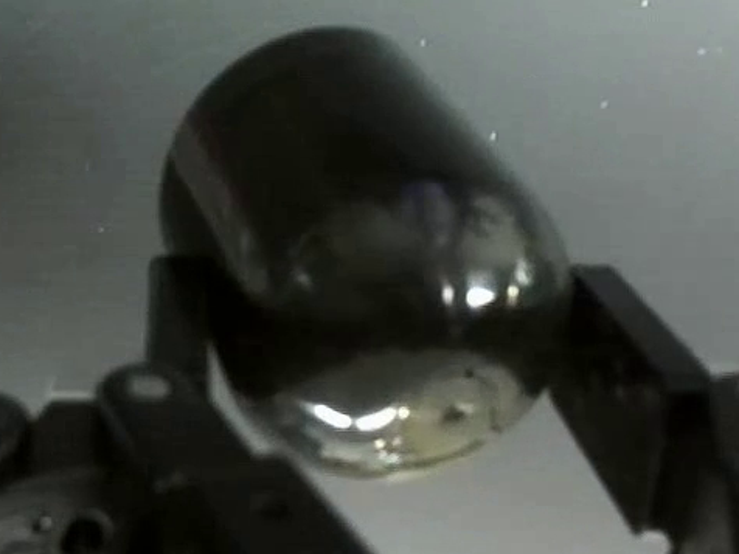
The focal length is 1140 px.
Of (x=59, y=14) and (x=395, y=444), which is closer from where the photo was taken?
(x=395, y=444)

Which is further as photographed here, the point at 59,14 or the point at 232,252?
the point at 59,14

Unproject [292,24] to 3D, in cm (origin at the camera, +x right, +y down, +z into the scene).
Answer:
(-2.2, -7.3, 32.6)

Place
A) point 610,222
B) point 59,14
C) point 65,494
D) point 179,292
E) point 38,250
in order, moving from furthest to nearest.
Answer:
point 610,222
point 38,250
point 59,14
point 179,292
point 65,494

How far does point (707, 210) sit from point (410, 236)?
260mm

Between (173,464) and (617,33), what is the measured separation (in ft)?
0.906

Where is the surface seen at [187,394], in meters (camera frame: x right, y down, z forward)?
(-0.020, 0.013, 0.121)

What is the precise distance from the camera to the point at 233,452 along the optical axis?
109 millimetres

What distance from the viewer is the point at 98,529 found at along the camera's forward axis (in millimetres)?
117

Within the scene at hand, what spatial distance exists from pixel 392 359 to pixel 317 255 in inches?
0.64

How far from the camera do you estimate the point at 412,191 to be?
5.95 inches

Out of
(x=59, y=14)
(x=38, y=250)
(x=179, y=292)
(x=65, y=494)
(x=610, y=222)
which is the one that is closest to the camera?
(x=65, y=494)

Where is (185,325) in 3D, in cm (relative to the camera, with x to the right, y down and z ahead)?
(-2.3, 0.6, 14.0)

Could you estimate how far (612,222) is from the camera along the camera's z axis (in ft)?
1.257

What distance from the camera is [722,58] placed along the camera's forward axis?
362 mm

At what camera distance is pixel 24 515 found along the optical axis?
0.111m

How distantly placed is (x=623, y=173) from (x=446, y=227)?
236 millimetres

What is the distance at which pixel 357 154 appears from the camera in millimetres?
156

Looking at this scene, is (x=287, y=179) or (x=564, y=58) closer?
(x=287, y=179)

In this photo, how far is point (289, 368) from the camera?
152mm

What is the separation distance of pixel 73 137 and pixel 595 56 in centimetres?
15.8

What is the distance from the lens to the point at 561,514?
0.443m
